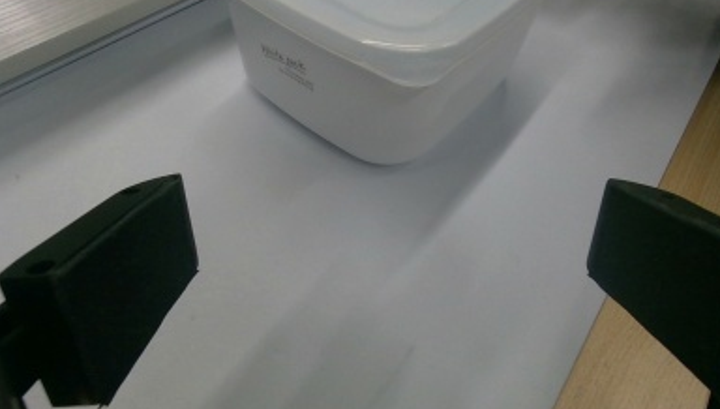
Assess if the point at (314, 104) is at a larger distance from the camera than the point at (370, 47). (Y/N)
Y
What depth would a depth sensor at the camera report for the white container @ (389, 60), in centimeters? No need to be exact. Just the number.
12
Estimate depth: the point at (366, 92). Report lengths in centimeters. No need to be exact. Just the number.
14
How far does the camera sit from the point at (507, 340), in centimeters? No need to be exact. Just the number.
14
